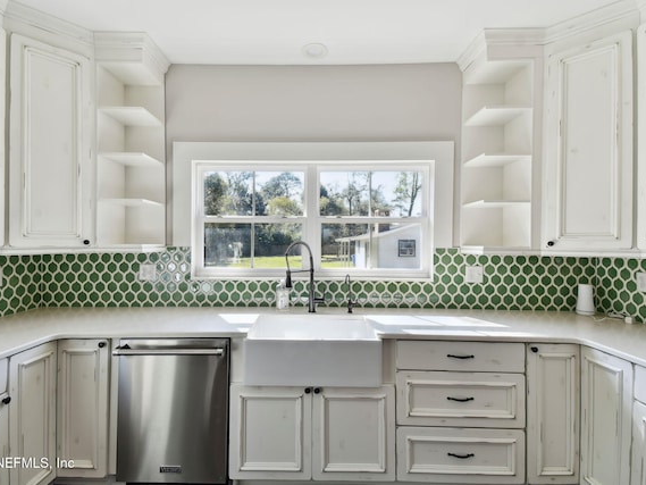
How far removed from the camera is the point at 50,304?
2313mm

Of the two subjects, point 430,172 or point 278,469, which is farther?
point 430,172

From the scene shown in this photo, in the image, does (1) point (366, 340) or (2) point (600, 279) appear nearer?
(1) point (366, 340)

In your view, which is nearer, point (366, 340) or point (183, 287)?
point (366, 340)

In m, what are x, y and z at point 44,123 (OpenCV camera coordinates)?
(-1.50, -0.64, 1.83)

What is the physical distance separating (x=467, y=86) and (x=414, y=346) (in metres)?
1.77

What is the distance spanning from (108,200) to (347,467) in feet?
6.62

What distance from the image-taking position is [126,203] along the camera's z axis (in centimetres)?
215

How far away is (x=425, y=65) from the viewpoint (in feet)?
7.84

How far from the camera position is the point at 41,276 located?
7.57ft

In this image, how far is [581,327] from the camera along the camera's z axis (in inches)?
77.4

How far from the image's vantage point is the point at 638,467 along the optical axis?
1495mm

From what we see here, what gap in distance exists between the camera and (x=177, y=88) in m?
2.36

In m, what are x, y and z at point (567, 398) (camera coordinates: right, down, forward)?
(1.22, 0.78, 1.78)

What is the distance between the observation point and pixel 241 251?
250cm

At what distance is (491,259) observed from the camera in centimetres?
241

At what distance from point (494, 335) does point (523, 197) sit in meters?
0.92

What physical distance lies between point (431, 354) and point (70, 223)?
6.90 ft

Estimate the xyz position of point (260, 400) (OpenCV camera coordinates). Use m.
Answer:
(-0.32, 0.81, 1.77)

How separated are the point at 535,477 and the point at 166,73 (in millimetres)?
3224

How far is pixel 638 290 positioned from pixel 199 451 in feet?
8.54
